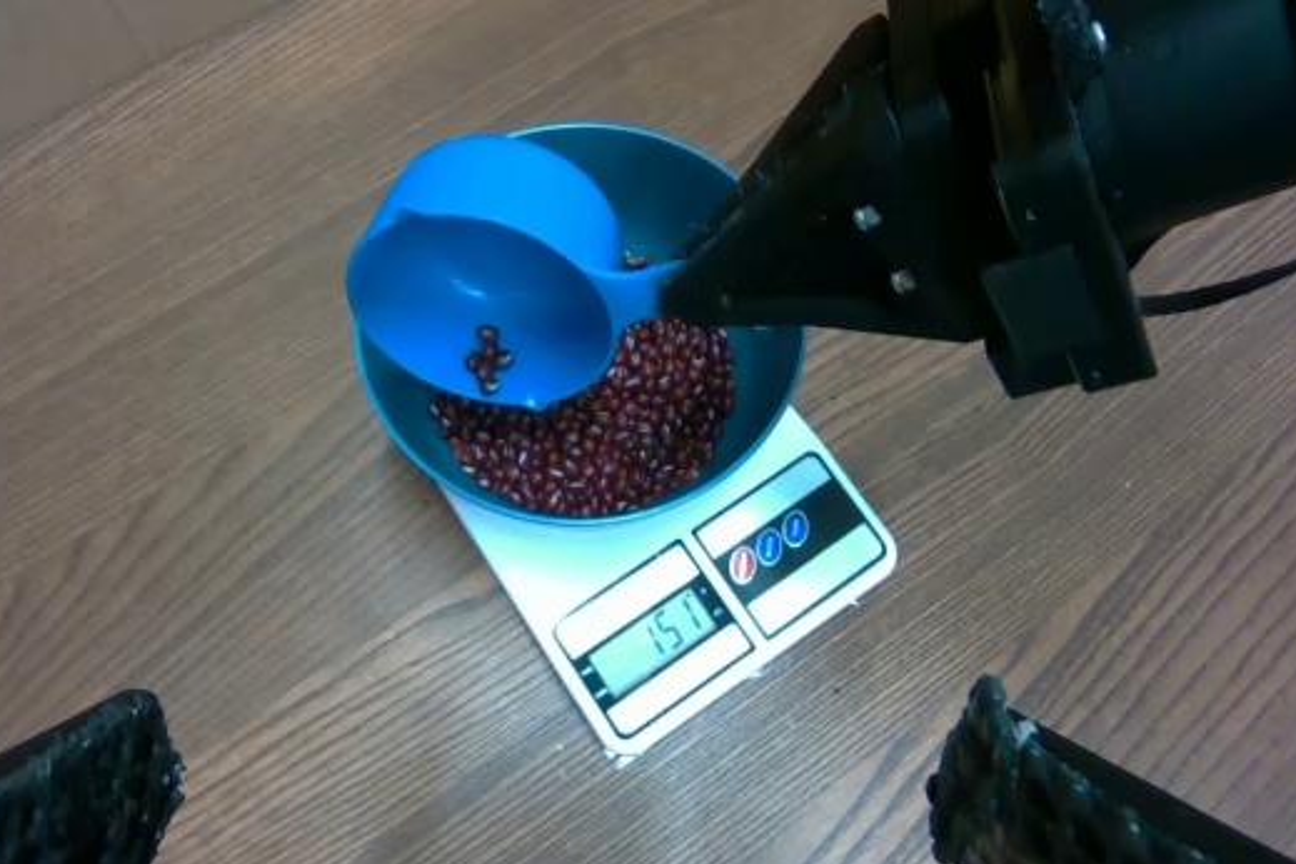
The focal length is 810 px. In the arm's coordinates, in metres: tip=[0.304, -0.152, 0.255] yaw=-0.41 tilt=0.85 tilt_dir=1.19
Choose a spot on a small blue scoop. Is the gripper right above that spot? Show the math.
Small blue scoop: pixel (480, 288)
Going straight down, the gripper lands at: (582, 772)
Offset right in the image ≈ -0.033 m
Offset up in the image ≈ 0.145 m
Image right, in the arm's axes = (cos(yaw), sin(yaw)) = (cos(-0.41), sin(-0.41)) = (0.917, -0.399)
Image up, in the arm's axes = (-sin(yaw), cos(yaw)) = (0.399, 0.917)
Move = offset right × image right + offset up × image up = -0.033 × (0.917, -0.399) + 0.145 × (0.399, 0.917) = (0.028, 0.146) m
Goal = tip + move = (0.304, -0.152) + (0.028, 0.146) = (0.332, -0.006) m
Length of the move = √(0.028² + 0.146²) = 0.149 m
Lined up (within 0.02 m)? 0.149 ≥ 0.02, so no
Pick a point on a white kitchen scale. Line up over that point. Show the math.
White kitchen scale: pixel (767, 563)
Going straight down, the gripper lands at: (582, 772)
Offset right in the image ≈ 0.080 m
Offset up in the image ≈ 0.085 m
Image right, in the arm's axes = (cos(yaw), sin(yaw)) = (cos(-0.41), sin(-0.41)) = (0.917, -0.399)
Image up, in the arm's axes = (-sin(yaw), cos(yaw)) = (0.399, 0.917)
Move = offset right × image right + offset up × image up = 0.080 × (0.917, -0.399) + 0.085 × (0.399, 0.917) = (0.107, 0.046) m
Goal = tip + move = (0.304, -0.152) + (0.107, 0.046) = (0.411, -0.106) m
Length of the move = √(0.107² + 0.046²) = 0.116 m
Already lined up (within 0.02 m)? 0.116 ≥ 0.02, so no
